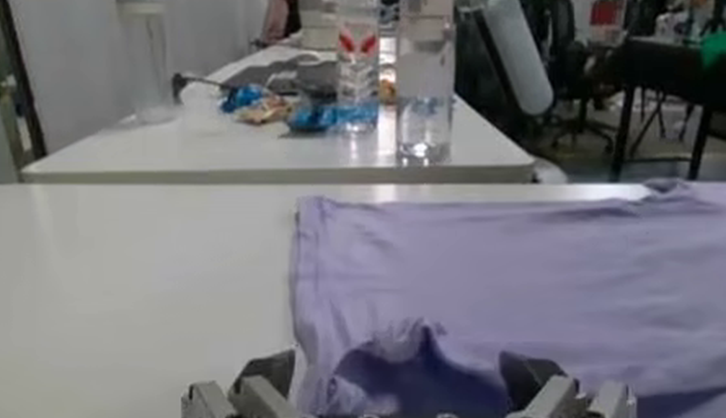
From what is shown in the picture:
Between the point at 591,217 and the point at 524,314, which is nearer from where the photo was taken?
the point at 524,314

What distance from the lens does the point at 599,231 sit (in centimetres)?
41.8

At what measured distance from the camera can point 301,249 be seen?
386 mm

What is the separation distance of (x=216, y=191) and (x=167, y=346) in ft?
0.850

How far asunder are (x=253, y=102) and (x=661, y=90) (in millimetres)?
2261

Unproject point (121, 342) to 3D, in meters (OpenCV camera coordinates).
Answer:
(-0.139, 0.077, 0.306)

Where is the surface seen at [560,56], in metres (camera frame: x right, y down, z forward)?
(1.266, -0.974, 3.453)

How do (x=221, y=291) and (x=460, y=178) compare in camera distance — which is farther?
(x=460, y=178)

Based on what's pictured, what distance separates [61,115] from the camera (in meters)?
2.069

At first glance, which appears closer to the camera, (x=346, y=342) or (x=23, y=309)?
(x=346, y=342)

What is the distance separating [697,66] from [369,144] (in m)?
2.130

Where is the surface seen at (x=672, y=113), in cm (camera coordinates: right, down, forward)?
(218.8, -67.1, 376.3)

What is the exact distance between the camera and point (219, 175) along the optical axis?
605 millimetres

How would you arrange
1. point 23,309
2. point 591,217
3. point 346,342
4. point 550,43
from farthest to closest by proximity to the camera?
point 550,43, point 591,217, point 23,309, point 346,342

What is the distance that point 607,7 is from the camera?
4856mm

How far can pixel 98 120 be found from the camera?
7.657 feet

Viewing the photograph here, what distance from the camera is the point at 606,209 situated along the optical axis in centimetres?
44.7

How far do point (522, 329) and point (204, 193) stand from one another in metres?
0.354

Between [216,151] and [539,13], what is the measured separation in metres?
3.418

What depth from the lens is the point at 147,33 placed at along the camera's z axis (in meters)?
0.818

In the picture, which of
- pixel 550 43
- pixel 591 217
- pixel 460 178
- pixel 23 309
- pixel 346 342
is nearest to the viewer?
pixel 346 342

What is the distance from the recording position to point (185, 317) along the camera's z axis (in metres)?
0.331

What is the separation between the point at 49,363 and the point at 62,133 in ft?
6.803
